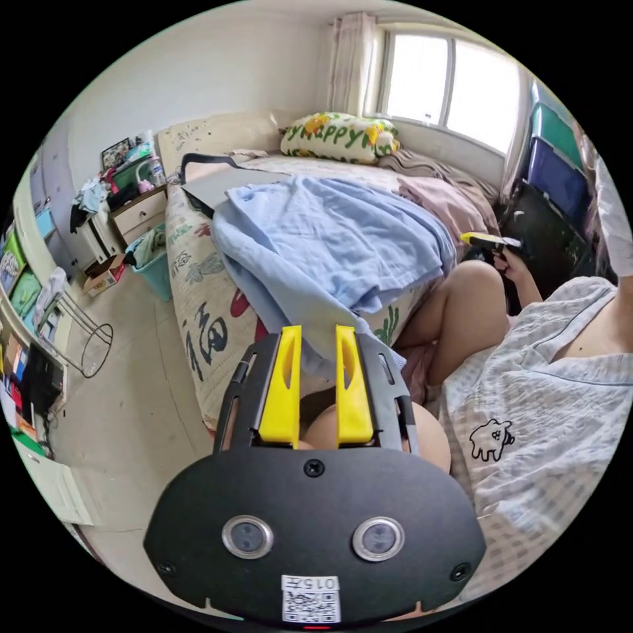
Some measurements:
Operator: Pixel [219, 378] is how far from the camera?
A: 0.102 meters B: 0.190 meters
Robot: B
Operator: Tell me the distance between the camera and pixel [395, 173].
A: 1.034 meters B: 0.489 meters C: 0.109 meters D: 0.231 meters
Robot: A
Operator: What's the as-the-crow-flies distance from pixel [475, 283] to pixel [194, 241]?
A: 0.136 meters B: 0.630 meters C: 0.292 meters
Robot: B
Operator: Quick one: depth of pixel [475, 283]?
A: 0.587 meters B: 0.311 meters
Robot: B
Operator: how far away is pixel [438, 184] from the camera in this shot
A: 0.533 meters B: 0.793 meters C: 0.359 meters
Robot: A
